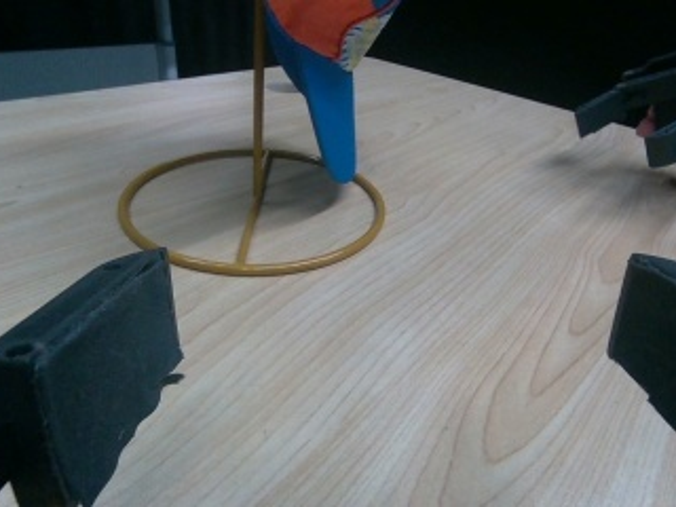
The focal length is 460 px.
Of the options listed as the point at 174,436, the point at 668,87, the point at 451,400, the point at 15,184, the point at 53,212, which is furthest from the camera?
the point at 668,87

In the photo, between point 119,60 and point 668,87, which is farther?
point 119,60

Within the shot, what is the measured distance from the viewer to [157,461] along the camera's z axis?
0.472ft

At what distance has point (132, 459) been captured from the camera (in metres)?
0.14

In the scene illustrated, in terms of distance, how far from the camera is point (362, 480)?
14.4cm

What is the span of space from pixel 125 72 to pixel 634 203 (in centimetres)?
176.9

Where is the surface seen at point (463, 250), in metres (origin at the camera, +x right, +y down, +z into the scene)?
(0.073, -0.002, 0.266)

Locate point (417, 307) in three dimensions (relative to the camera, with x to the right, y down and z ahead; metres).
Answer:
(0.038, 0.026, 0.218)

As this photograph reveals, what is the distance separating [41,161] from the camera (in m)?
0.32

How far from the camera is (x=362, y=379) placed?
17.9cm

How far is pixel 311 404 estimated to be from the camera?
167 millimetres

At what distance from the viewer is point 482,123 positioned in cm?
48.6

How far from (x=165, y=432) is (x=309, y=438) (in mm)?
48

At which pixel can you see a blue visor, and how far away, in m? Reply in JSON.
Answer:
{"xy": [330, 96], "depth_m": 0.243}

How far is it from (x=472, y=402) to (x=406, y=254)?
0.333 feet

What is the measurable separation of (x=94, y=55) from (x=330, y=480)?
1.82 metres

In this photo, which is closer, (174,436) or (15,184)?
(174,436)

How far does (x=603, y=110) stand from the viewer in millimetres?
365
